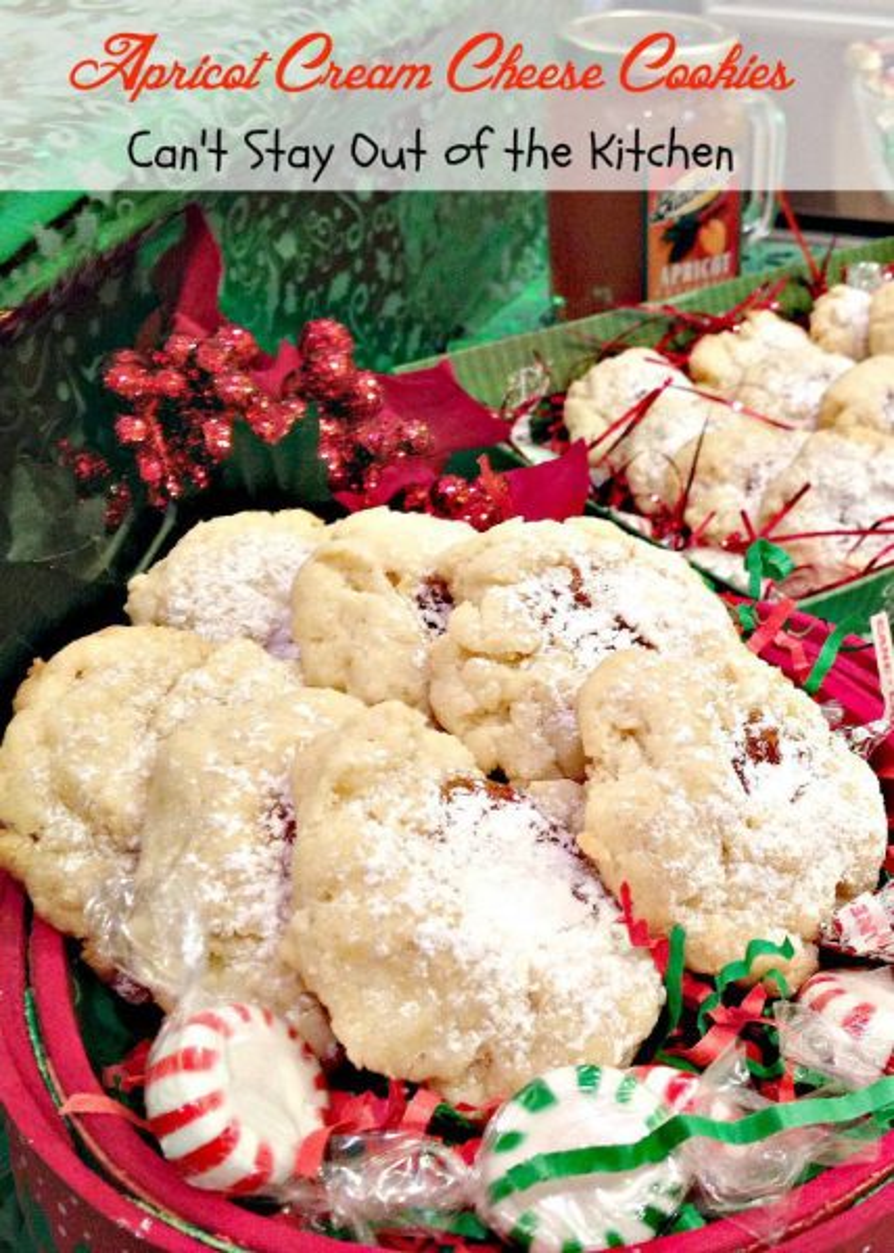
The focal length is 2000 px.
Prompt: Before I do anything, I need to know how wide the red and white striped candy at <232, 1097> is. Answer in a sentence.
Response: The real width of the red and white striped candy at <232, 1097> is roughly 0.025 metres.

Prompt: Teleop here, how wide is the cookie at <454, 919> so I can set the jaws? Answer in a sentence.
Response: In reality, the cookie at <454, 919> is 0.056 metres wide.

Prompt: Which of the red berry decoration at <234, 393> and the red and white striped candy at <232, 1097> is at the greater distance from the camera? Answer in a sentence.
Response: Measured from the camera, the farther of the red berry decoration at <234, 393> and the red and white striped candy at <232, 1097> is the red berry decoration.

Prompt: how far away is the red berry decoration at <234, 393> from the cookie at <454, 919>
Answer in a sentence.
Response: The cookie at <454, 919> and the red berry decoration at <234, 393> sit about 0.125 metres from each other.

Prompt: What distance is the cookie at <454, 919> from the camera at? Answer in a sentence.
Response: Seen from the camera, the cookie at <454, 919> lies at a depth of 0.275 metres.

